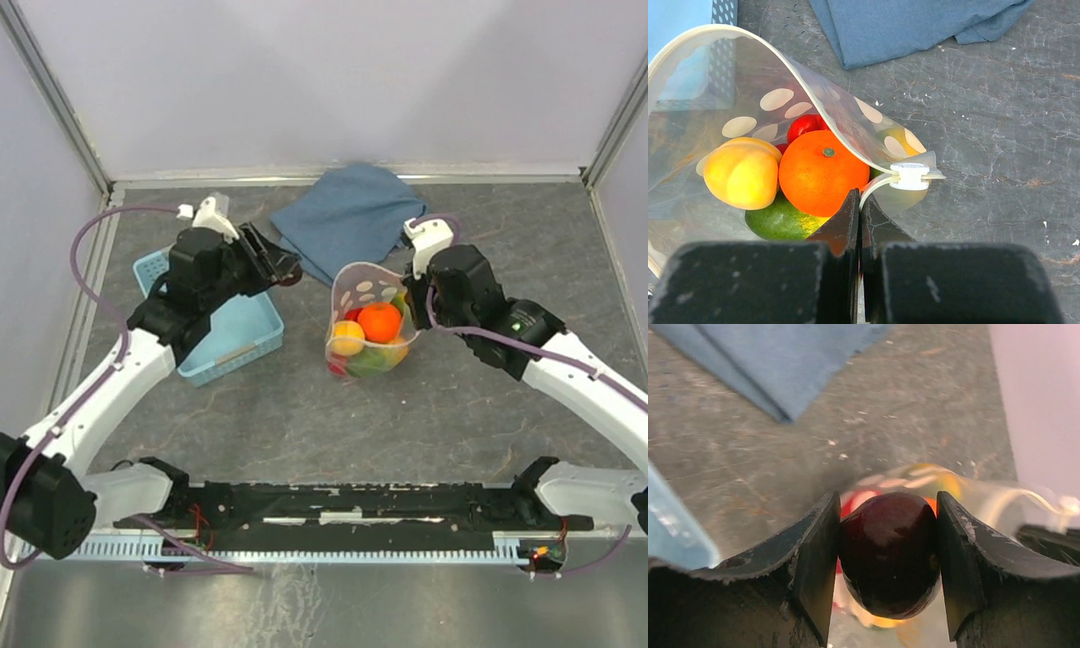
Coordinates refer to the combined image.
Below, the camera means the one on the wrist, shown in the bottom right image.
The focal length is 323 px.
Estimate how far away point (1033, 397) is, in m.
0.774
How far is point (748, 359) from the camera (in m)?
0.345
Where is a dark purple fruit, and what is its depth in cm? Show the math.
Location: (888, 539)
Opposite edges: (884, 494), (892, 619)
Size in pixels = sqrt((892 - 884)**2 + (619 - 494)**2) = 125 px
True size ~ 4.7 cm
Depth = focal length * true size / size in pixels = 323 * 4.7 / 125 = 12.1 cm
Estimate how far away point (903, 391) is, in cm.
54.3
